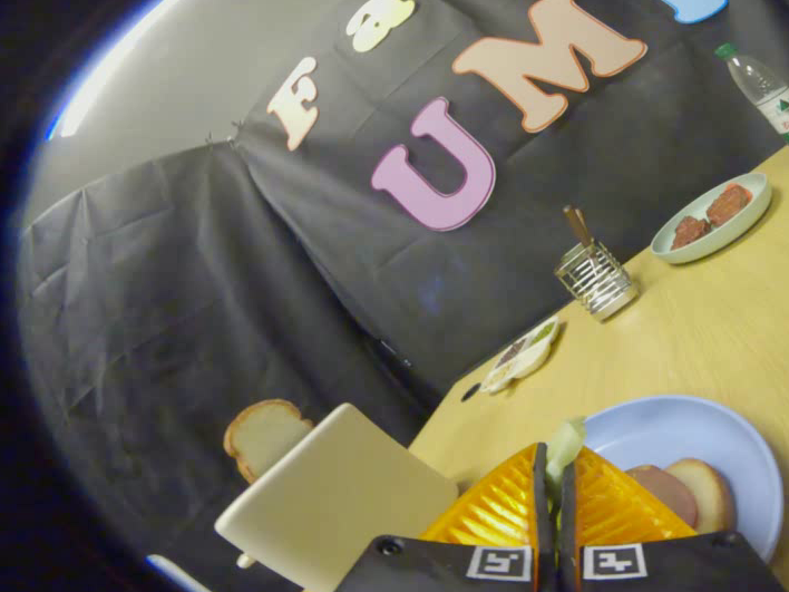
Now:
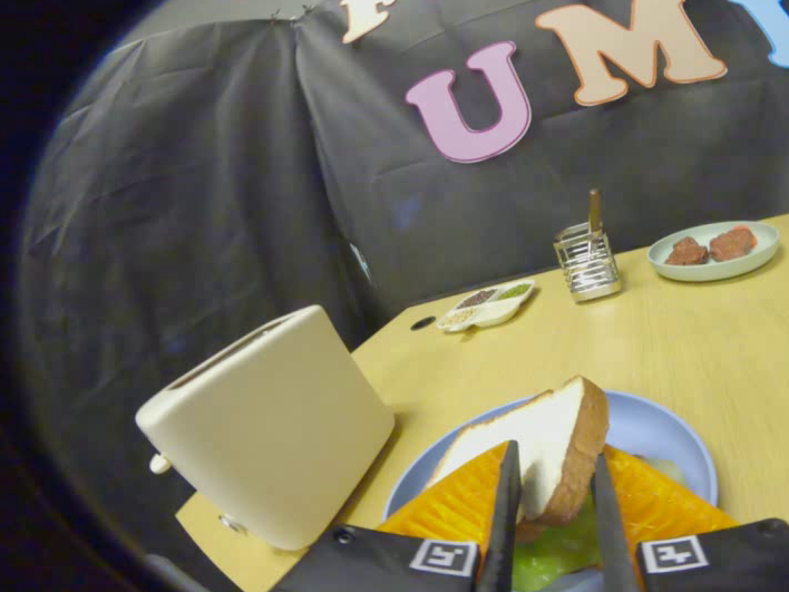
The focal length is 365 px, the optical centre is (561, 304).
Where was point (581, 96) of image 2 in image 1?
[529, 124]
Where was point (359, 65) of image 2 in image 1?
[315, 168]
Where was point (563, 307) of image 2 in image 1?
[590, 331]
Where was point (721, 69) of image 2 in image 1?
[641, 47]
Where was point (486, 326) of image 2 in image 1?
[524, 375]
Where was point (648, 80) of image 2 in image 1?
[581, 85]
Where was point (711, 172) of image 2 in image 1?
[680, 149]
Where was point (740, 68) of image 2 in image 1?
[657, 39]
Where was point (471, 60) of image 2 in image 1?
[415, 128]
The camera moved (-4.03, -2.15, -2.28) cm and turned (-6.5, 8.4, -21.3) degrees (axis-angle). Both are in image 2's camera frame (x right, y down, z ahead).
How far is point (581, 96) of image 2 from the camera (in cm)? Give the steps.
Same point in image 1: (529, 124)
Lens distortion: too large to triangulate
Depth ≈ 68.3 cm
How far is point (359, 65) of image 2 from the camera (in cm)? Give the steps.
Same point in image 1: (315, 168)
Lens distortion: too large to triangulate
Depth ≈ 69.0 cm
